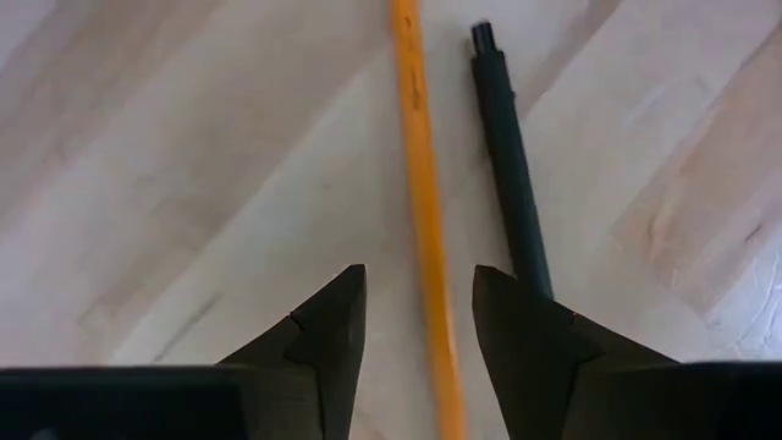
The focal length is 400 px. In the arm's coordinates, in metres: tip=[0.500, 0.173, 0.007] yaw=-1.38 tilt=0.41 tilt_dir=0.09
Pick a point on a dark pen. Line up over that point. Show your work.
Dark pen: at (507, 159)
Spot straight below the gripper: (423, 280)
Error right in the picture ~ 0.024 m
Error up in the picture ~ 0.036 m
Picture right, in the arm's axes = (cos(yaw), sin(yaw)) = (cos(-1.38), sin(-1.38)) = (0.190, -0.982)
Picture up, in the arm's axes = (-sin(yaw), cos(yaw)) = (0.982, 0.190)
Move = error right * picture right + error up * picture up = 0.024 * (0.190, -0.982) + 0.036 * (0.982, 0.190) = (0.040, -0.017) m
Target = tip + move = (0.500, 0.173) + (0.040, -0.017) = (0.540, 0.156) m
Length of the move = sqrt(0.040**2 + (-0.017)**2) = 0.043 m
Lined up before moving (within 0.02 m)? 0.043 >= 0.02, so no
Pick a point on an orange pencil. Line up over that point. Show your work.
Orange pencil: at (420, 209)
Spot straight below the gripper: (423, 280)
Error right in the picture ~ -0.001 m
Error up in the picture ~ 0.022 m
Picture right, in the arm's axes = (cos(yaw), sin(yaw)) = (cos(-1.38), sin(-1.38)) = (0.190, -0.982)
Picture up, in the arm's axes = (-sin(yaw), cos(yaw)) = (0.982, 0.190)
Move = error right * picture right + error up * picture up = -0.001 * (0.190, -0.982) + 0.022 * (0.982, 0.190) = (0.021, 0.005) m
Target = tip + move = (0.500, 0.173) + (0.021, 0.005) = (0.521, 0.178) m
Length of the move = sqrt(0.021**2 + 0.005**2) = 0.022 m
Lined up before moving (within 0.02 m)? 0.022 >= 0.02, so no
